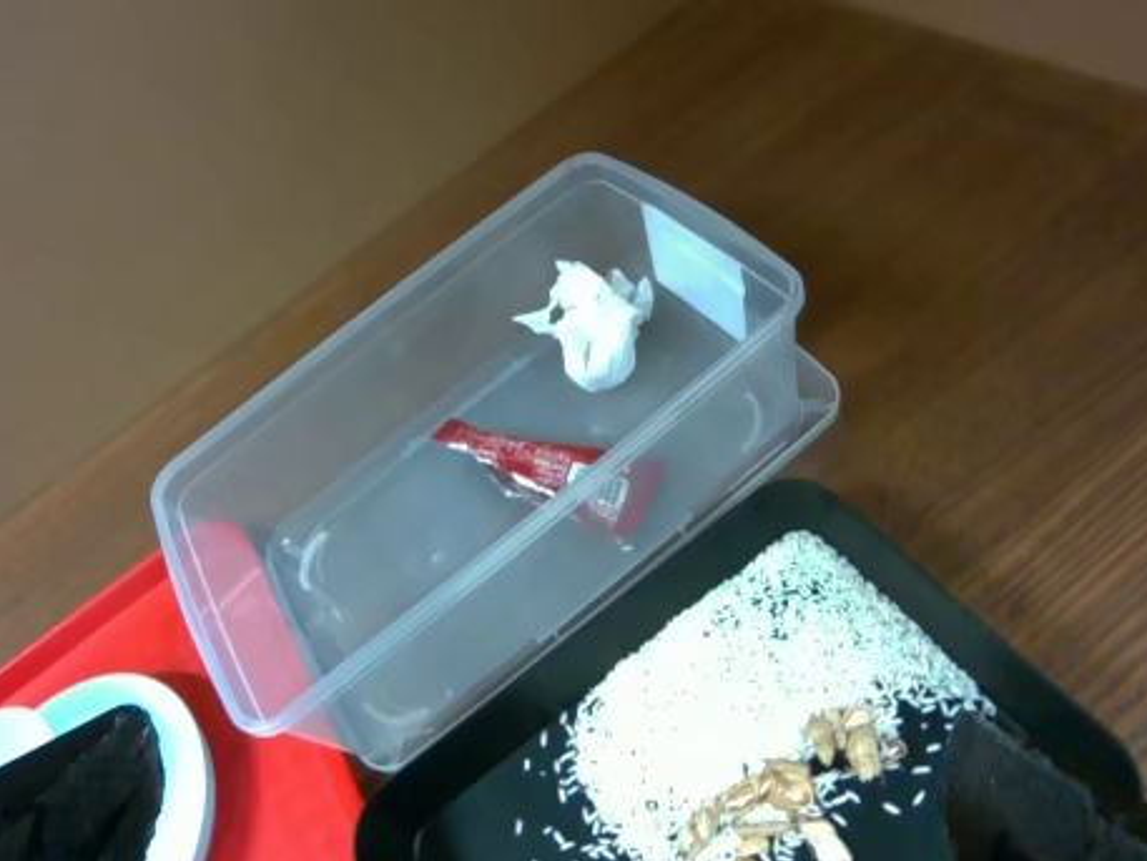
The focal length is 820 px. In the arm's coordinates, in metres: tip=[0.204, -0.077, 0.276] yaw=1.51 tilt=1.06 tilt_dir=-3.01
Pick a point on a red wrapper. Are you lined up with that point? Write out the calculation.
Red wrapper: pixel (533, 465)
Where the gripper would land, going straight down: below the picture
Gap right in the picture ≈ -0.101 m
Gap up in the picture ≈ 0.226 m
Picture right, in the arm's axes = (cos(yaw), sin(yaw)) = (cos(1.51), sin(1.51)) = (0.061, 0.998)
Picture up, in the arm's axes = (-sin(yaw), cos(yaw)) = (-0.998, 0.061)
Move = gap right * picture right + gap up * picture up = -0.101 * (0.061, 0.998) + 0.226 * (-0.998, 0.061) = (-0.232, -0.087) m
Target = tip + move = (0.204, -0.077) + (-0.232, -0.087) = (-0.028, -0.164) m
Length of the move = sqrt((-0.232)^2 + (-0.087)^2) = 0.248 m
Lined up (within 0.02 m)? 0.248 >= 0.02, so no
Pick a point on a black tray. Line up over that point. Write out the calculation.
Black tray: pixel (442, 852)
Where the gripper would land, going straight down: below the picture
Gap right in the picture ≈ -0.150 m
Gap up in the picture ≈ 0.035 m
Picture right, in the arm's axes = (cos(yaw), sin(yaw)) = (cos(1.51), sin(1.51)) = (0.061, 0.998)
Picture up, in the arm's axes = (-sin(yaw), cos(yaw)) = (-0.998, 0.061)
Move = gap right * picture right + gap up * picture up = -0.150 * (0.061, 0.998) + 0.035 * (-0.998, 0.061) = (-0.044, -0.148) m
Target = tip + move = (0.204, -0.077) + (-0.044, -0.148) = (0.160, -0.225) m
Length of the move = sqrt((-0.044)^2 + (-0.148)^2) = 0.154 m
Already lined up (within 0.02 m)? 0.154 >= 0.02, so no
